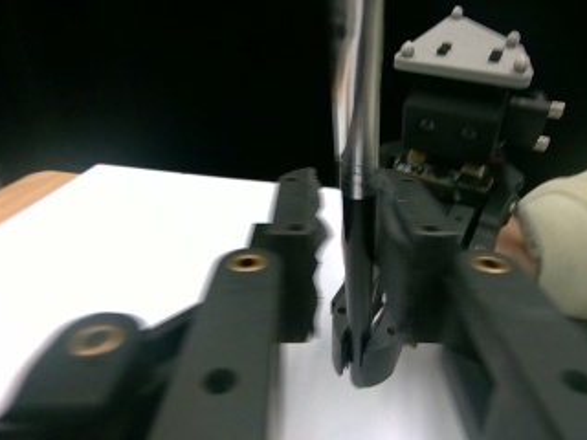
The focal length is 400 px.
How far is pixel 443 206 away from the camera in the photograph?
19.1 cm

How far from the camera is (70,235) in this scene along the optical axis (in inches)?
16.53

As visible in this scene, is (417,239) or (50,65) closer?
(417,239)

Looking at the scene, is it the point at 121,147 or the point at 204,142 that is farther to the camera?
the point at 121,147

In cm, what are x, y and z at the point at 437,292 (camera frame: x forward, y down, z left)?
(7.9, 1.5, -2.9)

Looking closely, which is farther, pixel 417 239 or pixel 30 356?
pixel 30 356

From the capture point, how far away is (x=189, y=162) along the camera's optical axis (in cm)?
109.5

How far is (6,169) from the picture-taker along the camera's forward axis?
1.32 m

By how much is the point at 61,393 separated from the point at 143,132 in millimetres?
1165

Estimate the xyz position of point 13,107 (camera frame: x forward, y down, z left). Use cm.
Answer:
(122.8, -33.9, 83.6)

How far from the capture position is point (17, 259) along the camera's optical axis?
38.3 cm

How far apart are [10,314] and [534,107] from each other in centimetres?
38.3

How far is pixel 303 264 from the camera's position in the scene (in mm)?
83

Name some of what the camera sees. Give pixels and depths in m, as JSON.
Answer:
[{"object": "pen", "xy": [360, 184], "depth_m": 0.101}]

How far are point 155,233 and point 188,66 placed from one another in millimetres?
667

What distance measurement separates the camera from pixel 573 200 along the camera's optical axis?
0.884 feet

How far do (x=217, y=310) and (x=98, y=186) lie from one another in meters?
0.51

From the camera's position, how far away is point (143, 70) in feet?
3.36
